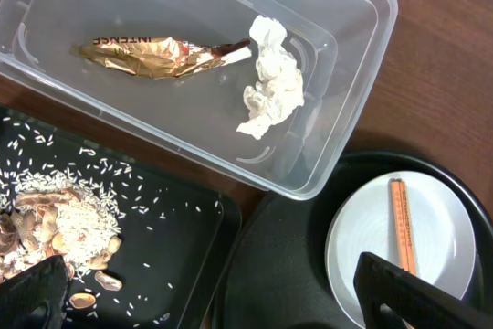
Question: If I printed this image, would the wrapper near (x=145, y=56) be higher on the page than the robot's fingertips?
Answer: Yes.

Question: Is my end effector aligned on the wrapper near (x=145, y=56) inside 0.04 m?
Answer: no

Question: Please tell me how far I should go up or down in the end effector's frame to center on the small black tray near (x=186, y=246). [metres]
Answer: The gripper's vertical error to the small black tray near (x=186, y=246), expressed in its own frame, is 0.142 m down.

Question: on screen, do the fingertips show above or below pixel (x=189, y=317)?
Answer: In the picture, the fingertips are above pixel (x=189, y=317).

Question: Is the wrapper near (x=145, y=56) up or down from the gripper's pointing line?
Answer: In the gripper's frame, the vertical direction toward the wrapper near (x=145, y=56) is up.

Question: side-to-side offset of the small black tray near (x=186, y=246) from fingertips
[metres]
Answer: In the left-right direction, the small black tray near (x=186, y=246) is displaced from the claw by 0.029 m to the left.

